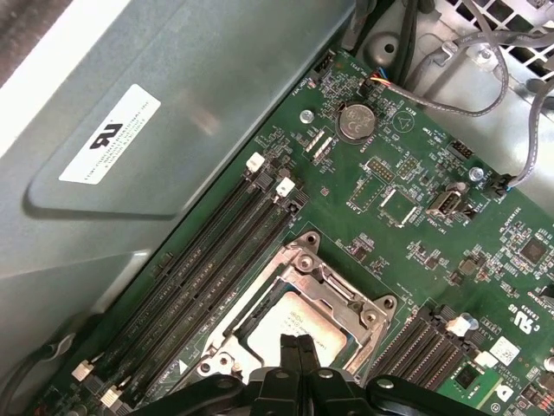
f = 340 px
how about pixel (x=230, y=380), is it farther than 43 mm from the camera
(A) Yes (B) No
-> (A)
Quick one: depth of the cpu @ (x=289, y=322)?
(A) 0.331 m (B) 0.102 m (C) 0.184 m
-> (C)
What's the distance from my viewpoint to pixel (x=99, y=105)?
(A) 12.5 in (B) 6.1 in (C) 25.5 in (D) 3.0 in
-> (D)
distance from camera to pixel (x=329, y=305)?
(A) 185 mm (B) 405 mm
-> (A)
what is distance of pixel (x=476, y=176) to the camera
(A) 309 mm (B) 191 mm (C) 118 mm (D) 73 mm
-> (B)
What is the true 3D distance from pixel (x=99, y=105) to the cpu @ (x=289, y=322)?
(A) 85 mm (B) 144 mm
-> (B)
